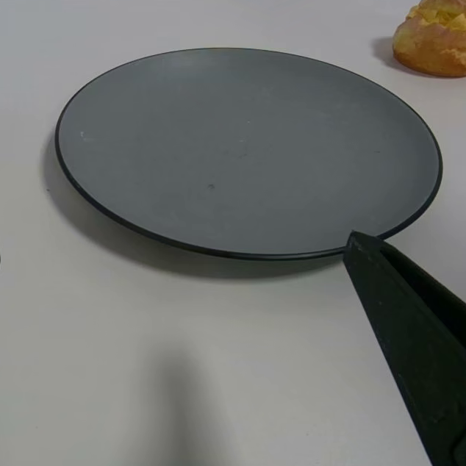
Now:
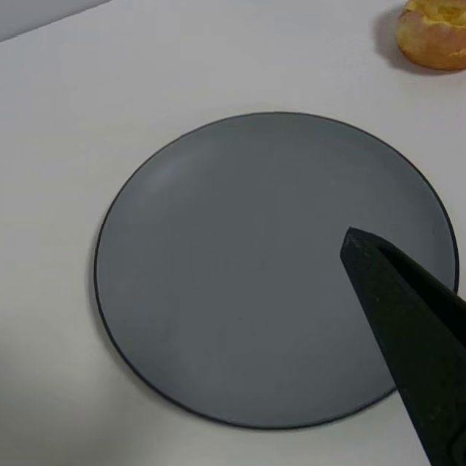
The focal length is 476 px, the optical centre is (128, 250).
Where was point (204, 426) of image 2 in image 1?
[138, 273]
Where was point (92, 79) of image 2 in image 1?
[109, 24]
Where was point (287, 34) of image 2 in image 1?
[297, 32]
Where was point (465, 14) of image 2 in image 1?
[459, 17]
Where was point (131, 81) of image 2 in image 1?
[146, 32]
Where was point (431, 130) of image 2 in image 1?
[417, 106]
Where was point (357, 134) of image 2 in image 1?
[352, 81]
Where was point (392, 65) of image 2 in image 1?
[386, 65]
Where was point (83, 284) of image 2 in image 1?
[43, 144]
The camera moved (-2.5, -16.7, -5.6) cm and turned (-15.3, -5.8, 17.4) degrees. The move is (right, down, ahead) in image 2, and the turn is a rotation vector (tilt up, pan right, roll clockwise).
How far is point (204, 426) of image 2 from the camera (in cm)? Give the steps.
Same point in image 1: (138, 273)
Lens distortion: small
With the camera's turn undone = (138, 273) rotated by (15.3, 5.8, -17.4) degrees = (174, 134)
Disparity in y = 134 - 426 = -292 px
Pixels from centre = 134 - 250 = -116 px
Depth = (focal length * move down - pixels from centre * move ahead) / disparity = (476 * (-16.7) - (-116) * (-5.6)) / (-292) = (-7949.2 - 649.6) / (-292) = -8598.8 / (-292) = 29.4 cm
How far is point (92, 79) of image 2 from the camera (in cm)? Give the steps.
Same point in image 1: (109, 24)
Lens distortion: small
With the camera's turn undone = (109, 24) rotated by (15.3, 5.8, -17.4) degrees = (57, -142)
Disparity in y = -142 - 79 = -221 px
Pixels from centre = -142 - 250 = -392 px
Depth = (focal length * move down - pixels from centre * move ahead) / disparity = (476 * (-16.7) - (-392) * (-5.6)) / (-221) = (-7949.2 - 2195.2) / (-221) = -10144.4 / (-221) = 45.9 cm
